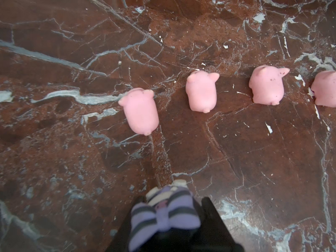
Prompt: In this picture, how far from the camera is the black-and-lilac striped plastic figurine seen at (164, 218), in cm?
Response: 6.0 centimeters

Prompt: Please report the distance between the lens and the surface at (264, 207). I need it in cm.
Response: 14.2 centimeters

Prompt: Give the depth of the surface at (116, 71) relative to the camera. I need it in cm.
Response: 16.8 centimeters

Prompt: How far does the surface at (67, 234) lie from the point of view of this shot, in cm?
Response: 13.1 centimeters

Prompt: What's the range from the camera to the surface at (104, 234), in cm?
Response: 13.2 centimeters

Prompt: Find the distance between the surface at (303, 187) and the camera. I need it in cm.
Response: 14.8 centimeters

